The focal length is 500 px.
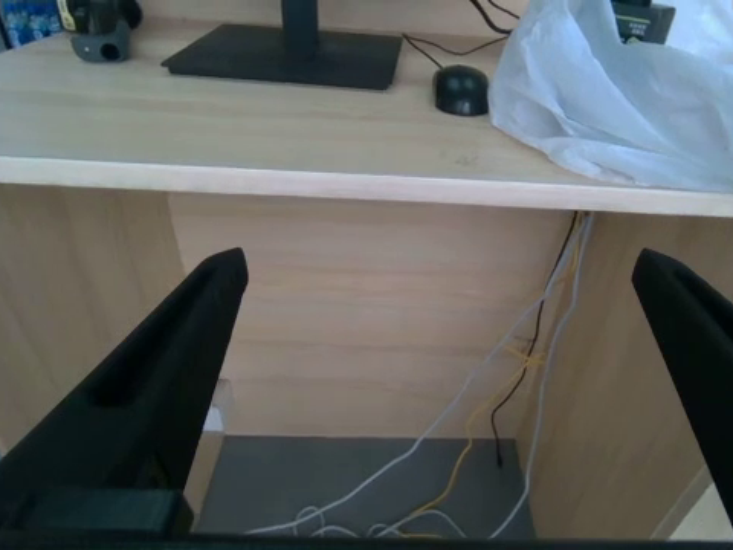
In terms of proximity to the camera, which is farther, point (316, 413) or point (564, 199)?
point (316, 413)

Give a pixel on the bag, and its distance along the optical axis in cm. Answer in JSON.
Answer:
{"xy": [684, 100], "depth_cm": 27.9}

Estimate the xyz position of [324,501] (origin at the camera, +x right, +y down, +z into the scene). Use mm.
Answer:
(-94, 472, 1023)

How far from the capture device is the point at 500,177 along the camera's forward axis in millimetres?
328

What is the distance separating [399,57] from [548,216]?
0.390 meters

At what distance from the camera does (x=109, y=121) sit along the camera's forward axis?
38.4 cm

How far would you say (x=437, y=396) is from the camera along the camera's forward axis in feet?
3.443

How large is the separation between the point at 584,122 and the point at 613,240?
1.427 feet

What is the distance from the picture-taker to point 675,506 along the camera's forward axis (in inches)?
22.12

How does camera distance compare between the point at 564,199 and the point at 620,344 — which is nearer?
the point at 564,199

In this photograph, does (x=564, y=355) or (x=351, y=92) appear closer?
(x=351, y=92)

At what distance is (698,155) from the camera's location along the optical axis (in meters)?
0.284

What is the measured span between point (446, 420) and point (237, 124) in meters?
0.874

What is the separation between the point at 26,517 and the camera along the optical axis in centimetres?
6.4

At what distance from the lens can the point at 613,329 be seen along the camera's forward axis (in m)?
0.707

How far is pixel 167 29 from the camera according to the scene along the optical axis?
0.570 meters

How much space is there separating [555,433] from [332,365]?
1.483 feet

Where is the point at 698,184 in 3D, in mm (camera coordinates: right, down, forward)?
(213, -59, 307)
